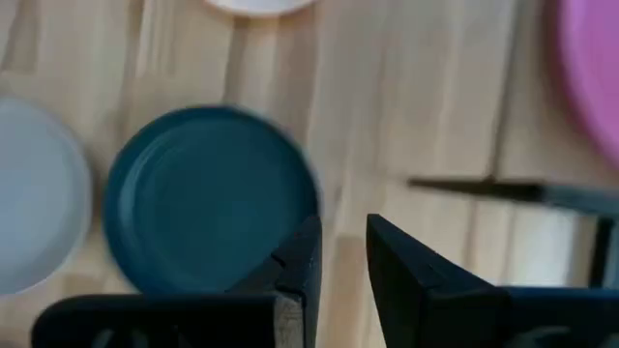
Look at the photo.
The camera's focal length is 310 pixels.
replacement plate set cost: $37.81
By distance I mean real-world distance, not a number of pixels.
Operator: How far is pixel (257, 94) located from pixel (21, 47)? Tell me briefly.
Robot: The estimated distance from pixel (21, 47) to pixel (257, 94) is 9.1 inches.
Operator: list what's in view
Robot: A dark teal plate, a pink plate, two whitish round items, black gripper fingers and another dark pointed object, over a light wood surface.
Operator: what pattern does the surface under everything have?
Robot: wood planks with grain
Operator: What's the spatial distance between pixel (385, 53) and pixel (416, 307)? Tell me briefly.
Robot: The estimated distance from pixel (416, 307) to pixel (385, 53) is 11.8 inches.
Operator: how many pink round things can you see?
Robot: one
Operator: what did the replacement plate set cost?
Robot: The replacement plate set cost $37.81.
